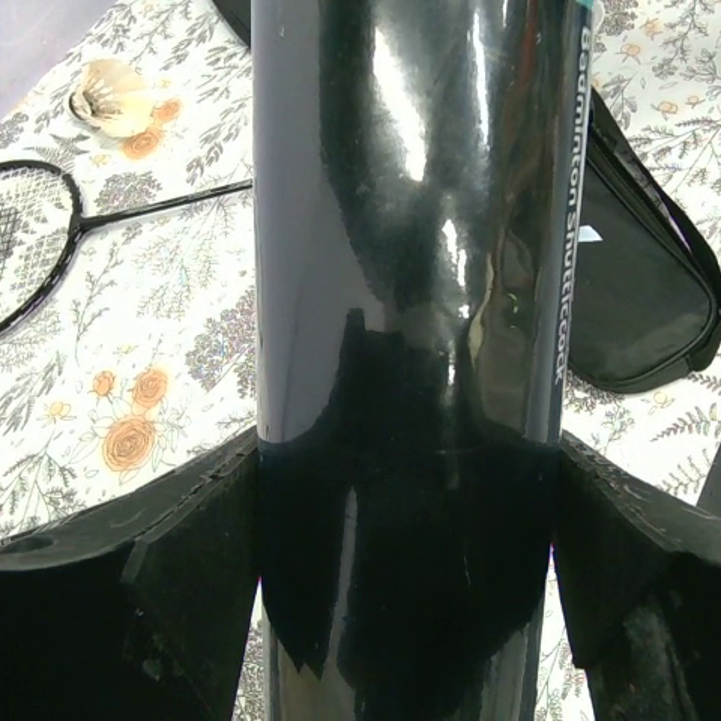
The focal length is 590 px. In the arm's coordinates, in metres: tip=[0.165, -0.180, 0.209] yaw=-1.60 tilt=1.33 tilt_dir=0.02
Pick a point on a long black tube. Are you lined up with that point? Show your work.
Long black tube: pixel (406, 226)
Spot straight below the gripper: (407, 442)
Offset right in the image ≈ 0.014 m
Offset up in the image ≈ 0.011 m
Image right, in the arm's axes = (cos(yaw), sin(yaw)) = (cos(-1.60), sin(-1.60)) = (-0.029, -1.000)
Image up, in the arm's axes = (-sin(yaw), cos(yaw)) = (1.000, -0.029)
Move = offset right × image right + offset up × image up = 0.014 × (-0.029, -1.000) + 0.011 × (1.000, -0.029) = (0.011, -0.014) m
Target = tip + move = (0.165, -0.180) + (0.011, -0.014) = (0.176, -0.194) m
Length of the move = √(0.011² + (-0.014)²) = 0.018 m
Lined up (within 0.02 m)? 0.018 < 0.02, so yes
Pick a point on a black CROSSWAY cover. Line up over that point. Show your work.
Black CROSSWAY cover: pixel (639, 271)
Spot straight below the gripper: (407, 442)
Offset right in the image ≈ 0.106 m
Offset up in the image ≈ 0.163 m
Image right, in the arm's axes = (cos(yaw), sin(yaw)) = (cos(-1.60), sin(-1.60)) = (-0.029, -1.000)
Image up, in the arm's axes = (-sin(yaw), cos(yaw)) = (1.000, -0.029)
Move = offset right × image right + offset up × image up = 0.106 × (-0.029, -1.000) + 0.163 × (1.000, -0.029) = (0.160, -0.111) m
Target = tip + move = (0.165, -0.180) + (0.160, -0.111) = (0.325, -0.291) m
Length of the move = √(0.160² + (-0.111)²) = 0.195 m
Already lined up (within 0.02 m)? 0.195 ≥ 0.02, so no
